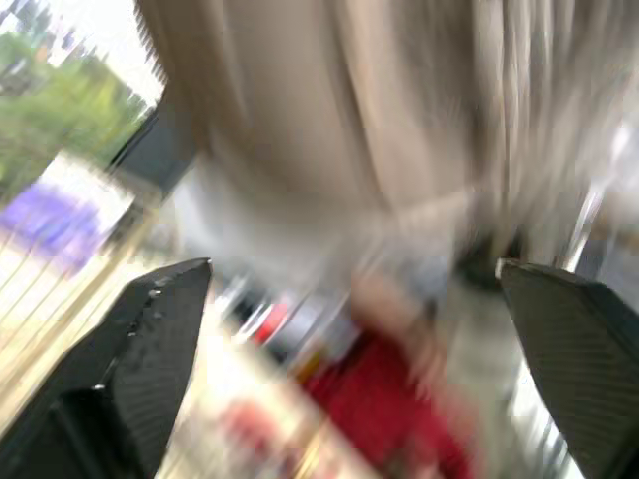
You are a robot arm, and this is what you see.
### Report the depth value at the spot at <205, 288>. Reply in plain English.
Somewhere near 10.0 cm.

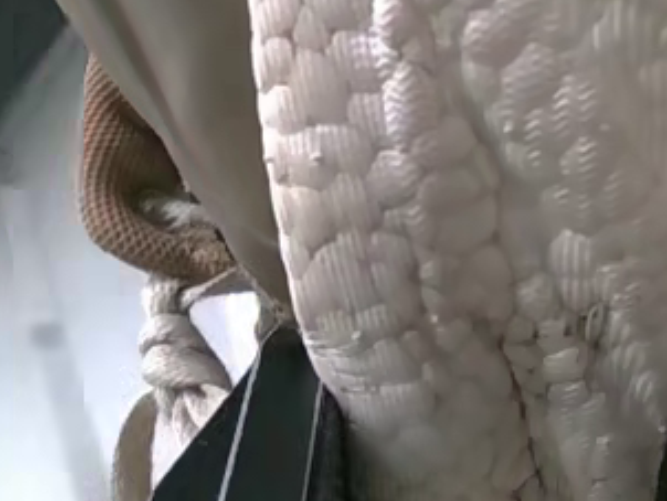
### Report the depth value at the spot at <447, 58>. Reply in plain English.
Somewhere near 6.0 cm.

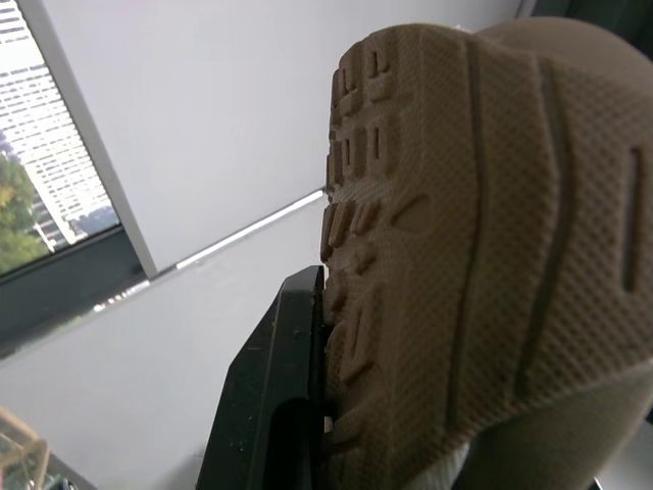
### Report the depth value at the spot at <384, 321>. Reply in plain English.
Somewhere near 6.1 cm.

